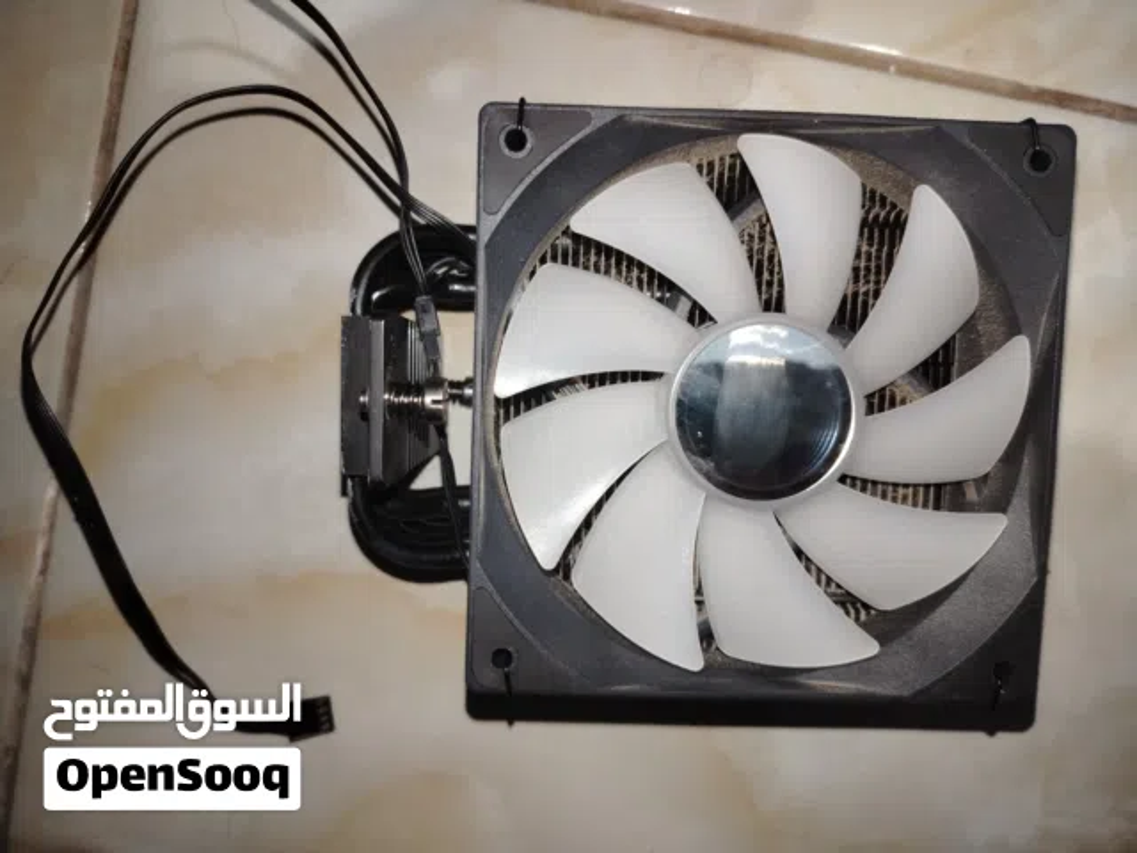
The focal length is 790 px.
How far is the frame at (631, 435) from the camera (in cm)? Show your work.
Opposite edges: (771, 111), (771, 725)
Real size ~ 13.5 cm
Size in the image = 725 - 111 = 614 px
Distance from the camera = focal length * real size / size in the image = 790 * 13.5 / 614 = 17.4 cm
